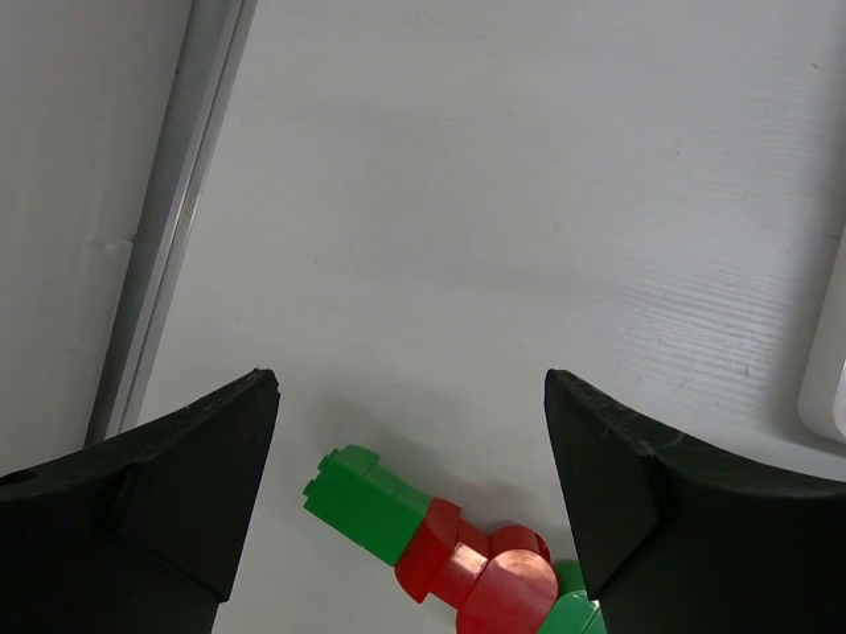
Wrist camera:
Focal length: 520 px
**I'm curious how long the green block near (357, 495) is. Give it in millimetres. Answer in JSON.**
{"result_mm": 62}

**For my lab report, what is the width of the green block near (357, 495), in millimetres? Answer in JSON.**
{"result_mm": 40}

**How far back from the lens is the green block near (357, 495), in millimetres? Answer in JSON.**
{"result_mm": 274}

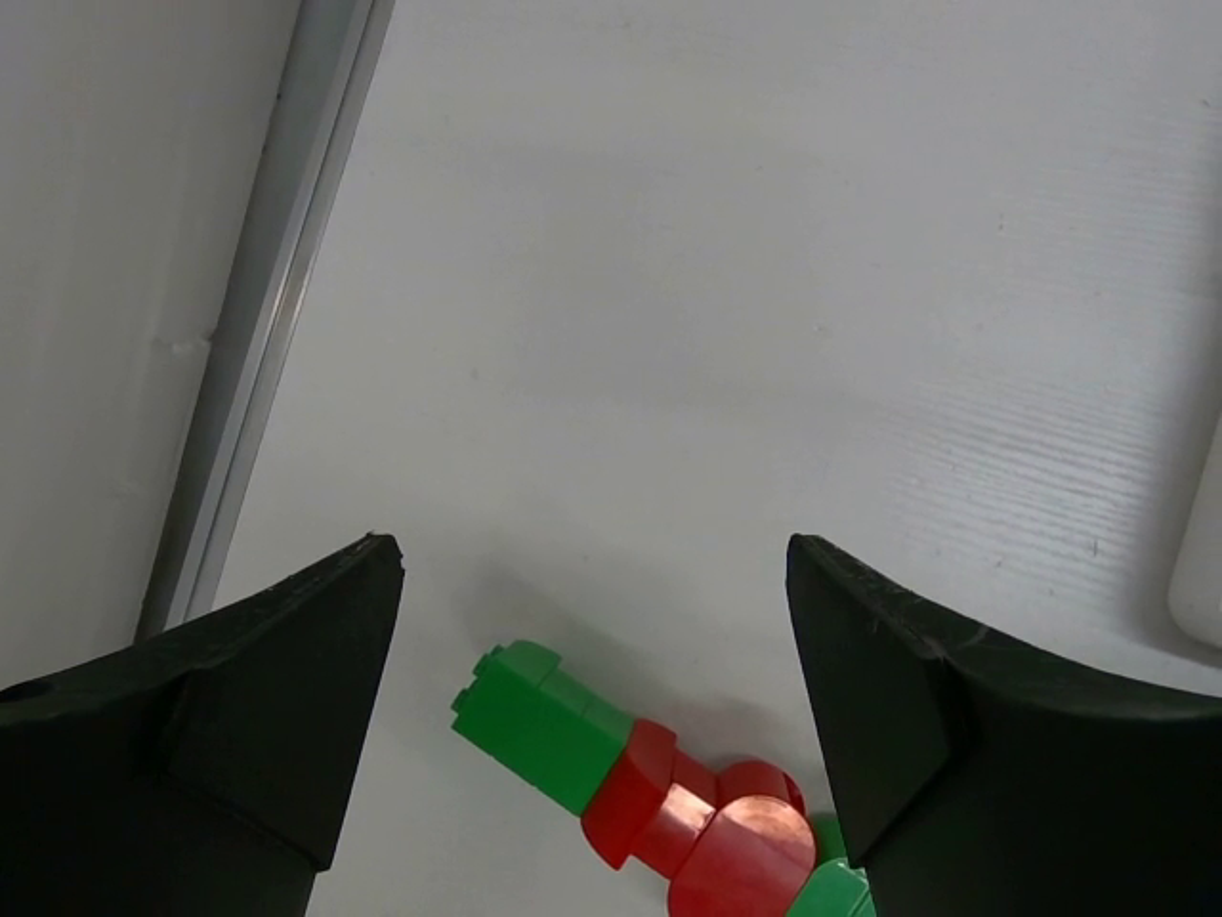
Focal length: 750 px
**How far back from the lens is the green block near (524, 711), in millimetres? Answer in JSON.**
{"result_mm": 275}

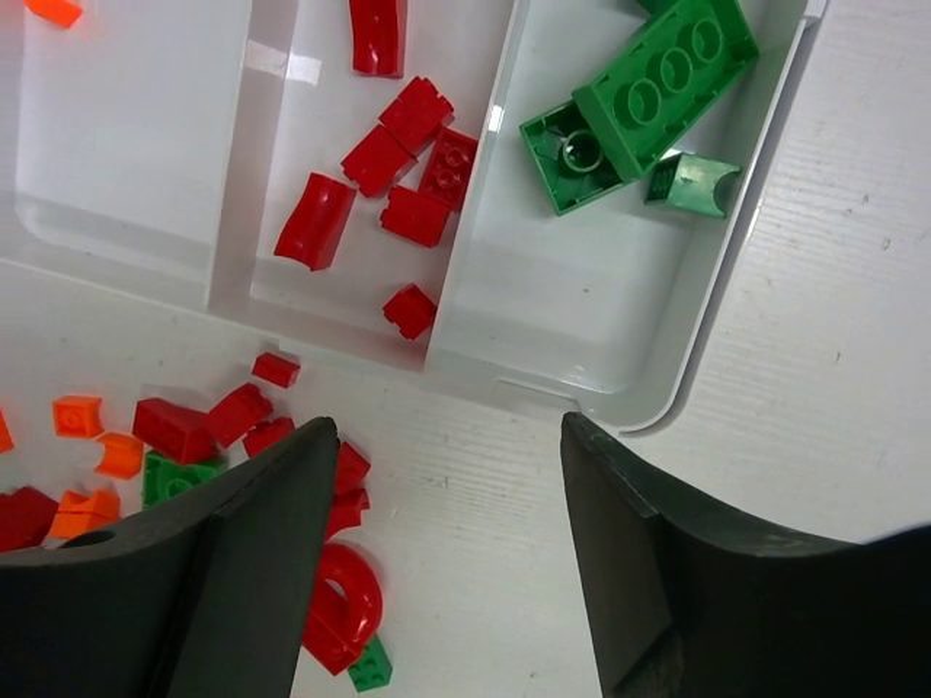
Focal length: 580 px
**How far back from the lens is the small orange brick near (76, 413), in millimetres? Answer in JSON.**
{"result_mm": 242}

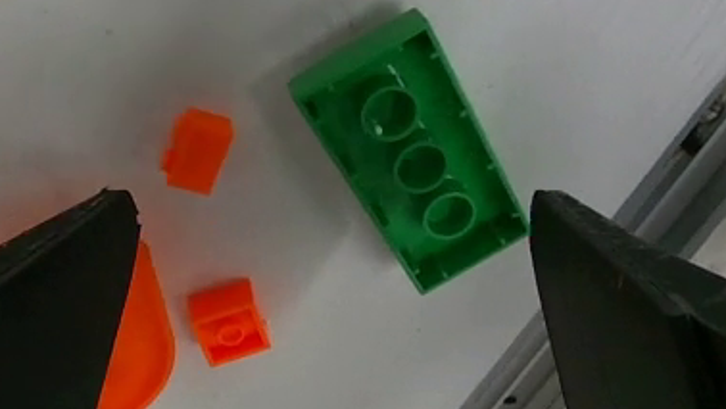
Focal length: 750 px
**How far back from the lens is the small orange lego near (225, 319), in millimetres? Answer in JSON.**
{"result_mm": 182}

